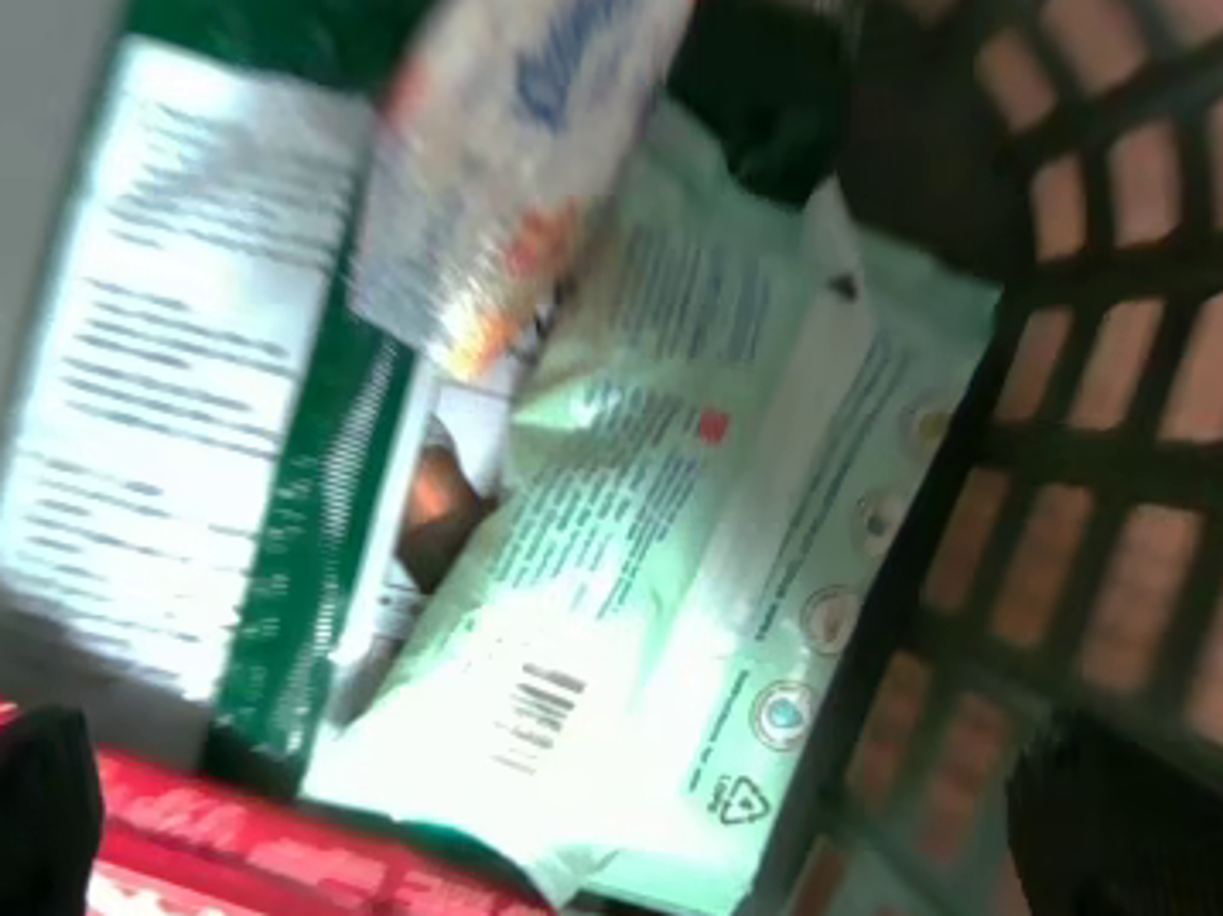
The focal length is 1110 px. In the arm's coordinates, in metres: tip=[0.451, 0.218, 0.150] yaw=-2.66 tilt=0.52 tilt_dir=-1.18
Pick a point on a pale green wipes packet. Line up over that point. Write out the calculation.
Pale green wipes packet: pixel (585, 726)
Going straight down, the gripper lands at: (509, 608)
Error right in the picture: about 0.013 m
Error up in the picture: about -0.020 m
Picture right, in the arm's axes = (cos(yaw), sin(yaw)) = (cos(-2.66), sin(-2.66)) = (-0.886, -0.463)
Picture up, in the arm's axes = (-sin(yaw), cos(yaw)) = (0.463, -0.886)
Move = error right * picture right + error up * picture up = 0.013 * (-0.886, -0.463) + (-0.020) * (0.463, -0.886) = (-0.021, 0.012) m
Target = tip + move = (0.451, 0.218) + (-0.021, 0.012) = (0.430, 0.230) m
Distance to move = sqrt((-0.021)^2 + 0.012^2) = 0.024 m
Lined up before the move (within 0.02 m)? 0.024 >= 0.02, so no
